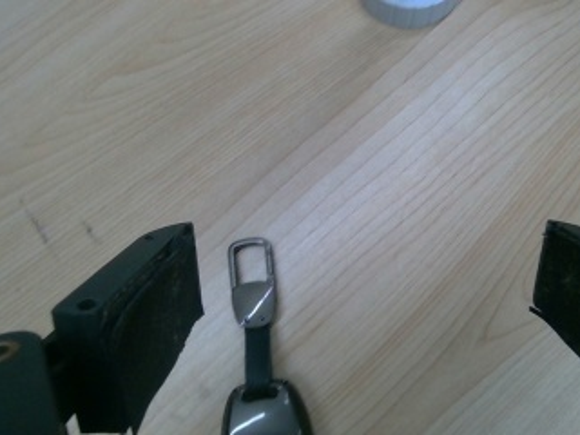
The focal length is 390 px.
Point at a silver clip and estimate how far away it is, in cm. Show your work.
Position in the image: (252, 294)
Edge pixels: (248, 238), (256, 326)
Apparent size = √((256 - 248)² + (326 - 238)²) = 88 px
Physical size ≈ 4.3 cm
Depth = focal length × physical size / apparent size = 390 × 4.3 / 88 = 19.1 cm
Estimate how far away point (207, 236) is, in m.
0.20
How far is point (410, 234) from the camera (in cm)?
19.6
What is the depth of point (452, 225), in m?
0.20
